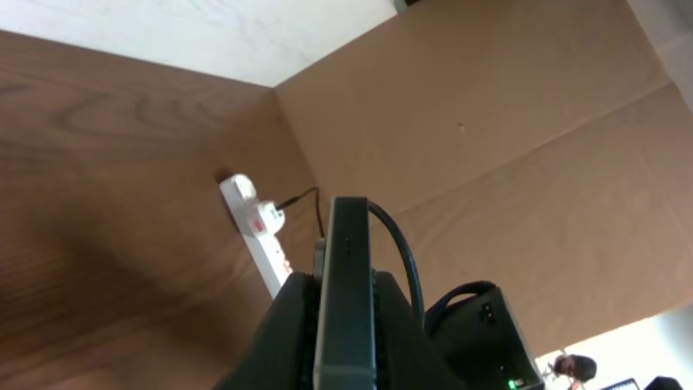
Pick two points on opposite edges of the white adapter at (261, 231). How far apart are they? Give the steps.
Physical span ≈ 6.5 cm
Edge pixels: (245, 240), (284, 221)
Span in pixels = √((284 − 245)² + (240 − 221)²) = 43 px
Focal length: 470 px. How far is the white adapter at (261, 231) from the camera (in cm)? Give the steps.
Distance = focal length × physical span / span in pixels = 470 × 6.5 / 43 = 71.0 cm
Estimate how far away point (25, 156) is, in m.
0.436
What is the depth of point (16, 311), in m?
0.362
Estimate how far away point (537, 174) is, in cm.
98.1
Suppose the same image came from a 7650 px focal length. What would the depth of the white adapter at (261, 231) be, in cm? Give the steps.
Distance = focal length × physical span / span in pixels = 7650 × 6.5 / 43 = 1156.4 cm
